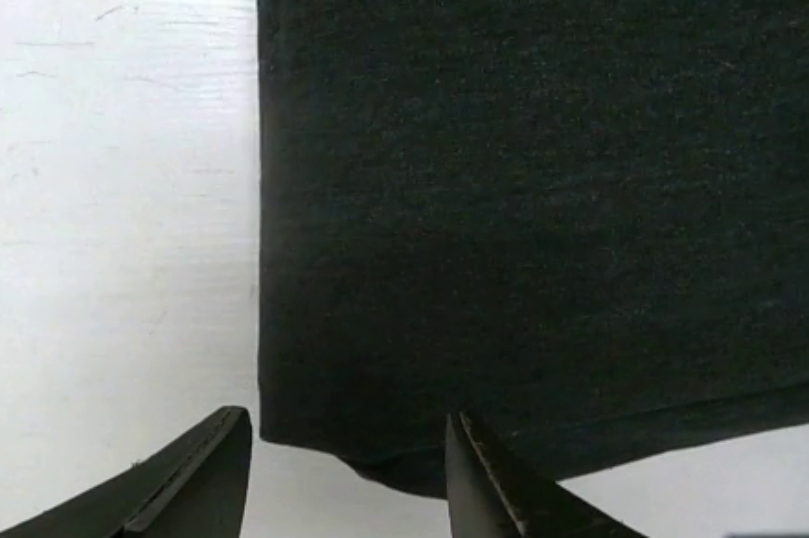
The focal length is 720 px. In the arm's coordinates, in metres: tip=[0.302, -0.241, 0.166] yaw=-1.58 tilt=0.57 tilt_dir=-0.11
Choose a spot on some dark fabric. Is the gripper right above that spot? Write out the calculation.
Dark fabric: at (615, 164)
Where the gripper would land: (338, 309)
Error right in the picture ~ 0.085 m
Error up in the picture ~ 0.047 m
Picture right, in the arm's axes = (cos(yaw), sin(yaw)) = (cos(-1.58), sin(-1.58)) = (-0.009, -1.000)
Picture up, in the arm's axes = (-sin(yaw), cos(yaw)) = (1.000, -0.009)
Move = error right * picture right + error up * picture up = 0.085 * (-0.009, -1.000) + 0.047 * (1.000, -0.009) = (0.046, -0.085) m
Target = tip + move = (0.302, -0.241) + (0.046, -0.085) = (0.348, -0.326) m
Length of the move = sqrt(0.046**2 + (-0.085)**2) = 0.097 m
Lined up (within 0.02 m)? 0.097 >= 0.02, so no
